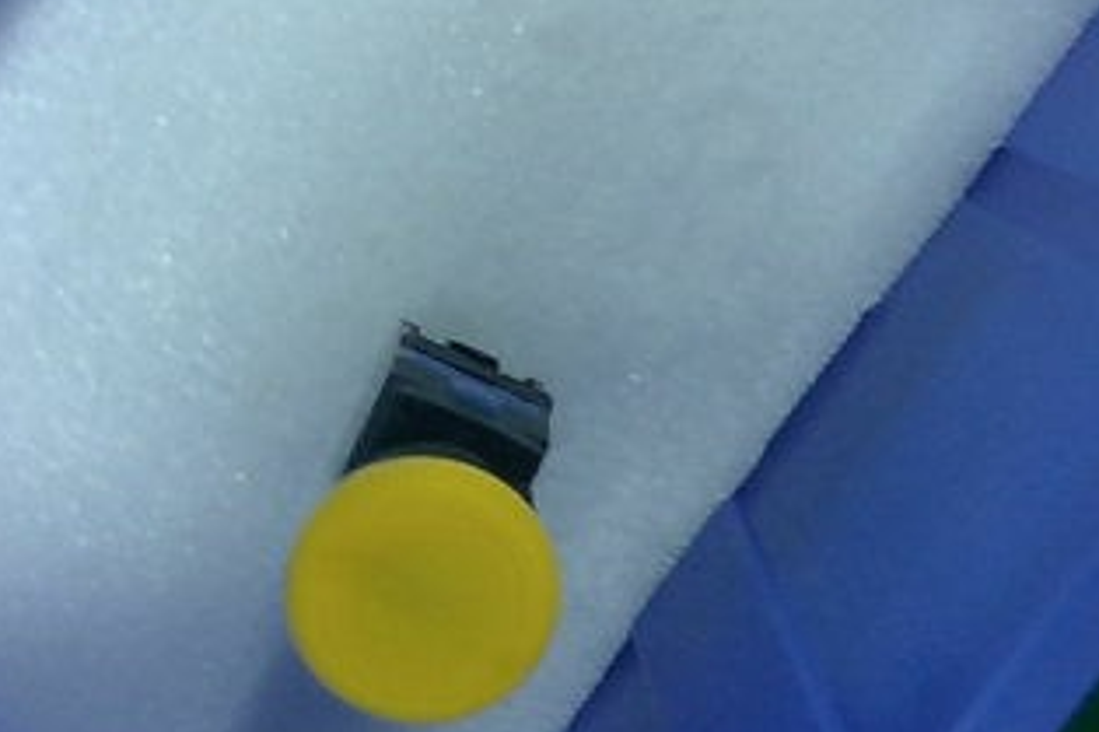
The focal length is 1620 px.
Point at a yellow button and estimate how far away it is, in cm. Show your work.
Pixel: (421, 590)
Opposite edges: (288, 588), (558, 588)
Size in pixels = 558 - 288 = 270 px
True size ≈ 3.7 cm
Distance = focal length × true size / size in pixels = 1620 × 3.7 / 270 = 22.2 cm
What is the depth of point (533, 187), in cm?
29.0
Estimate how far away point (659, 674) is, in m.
0.287
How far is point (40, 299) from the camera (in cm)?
28.6
